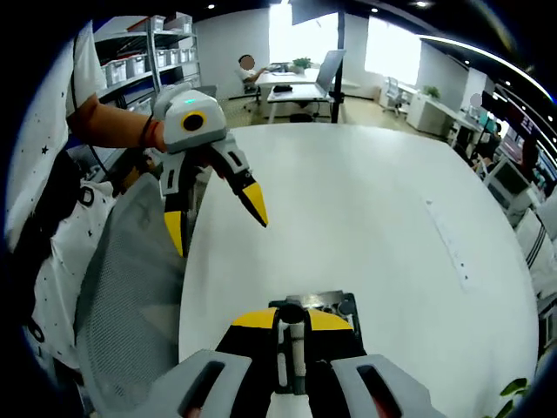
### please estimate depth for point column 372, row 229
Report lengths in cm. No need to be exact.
Its depth is about 36 cm.

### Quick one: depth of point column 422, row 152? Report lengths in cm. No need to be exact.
Close to 60 cm.

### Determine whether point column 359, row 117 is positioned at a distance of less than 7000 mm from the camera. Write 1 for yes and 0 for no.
1

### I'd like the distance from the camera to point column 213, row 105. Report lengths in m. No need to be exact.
The depth is 0.16 m.

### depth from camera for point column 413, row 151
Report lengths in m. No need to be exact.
Somewhere near 0.60 m.

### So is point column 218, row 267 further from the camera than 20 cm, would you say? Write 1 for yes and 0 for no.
1

